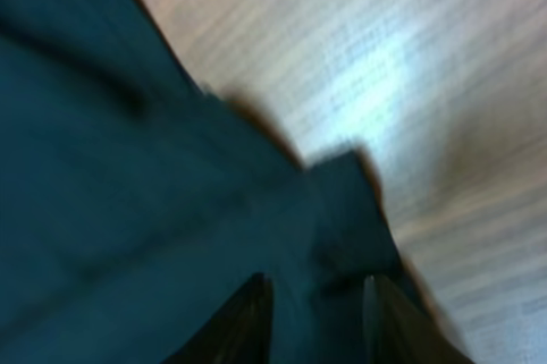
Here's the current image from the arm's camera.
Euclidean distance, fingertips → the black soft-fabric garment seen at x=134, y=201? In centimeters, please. 10.8 centimetres
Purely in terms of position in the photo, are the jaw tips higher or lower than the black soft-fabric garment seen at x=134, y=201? lower
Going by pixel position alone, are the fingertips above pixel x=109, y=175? no
